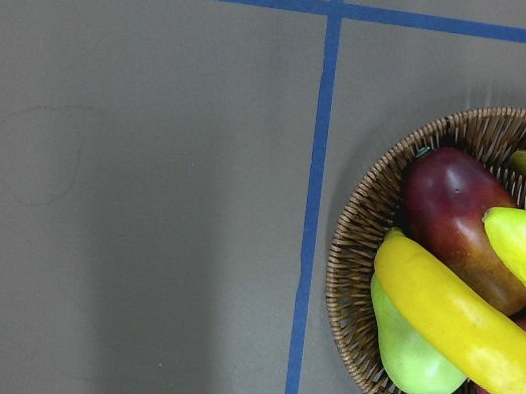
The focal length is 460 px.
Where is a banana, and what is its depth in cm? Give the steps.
Location: (504, 360)
Opposite edges: (481, 386), (523, 332)
Apparent size = sqrt((523 - 481)**2 + (386 - 332)**2) = 68 px
True size ~ 3.6 cm
Distance = focal length * true size / apparent size = 460 * 3.6 / 68 = 24.4 cm
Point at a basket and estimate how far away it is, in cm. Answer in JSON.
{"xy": [490, 134], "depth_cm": 31.5}
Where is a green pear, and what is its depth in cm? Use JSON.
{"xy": [416, 368], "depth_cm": 28.8}
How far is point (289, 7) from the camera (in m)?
0.33
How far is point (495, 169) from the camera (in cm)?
33.4
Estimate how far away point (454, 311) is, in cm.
24.7
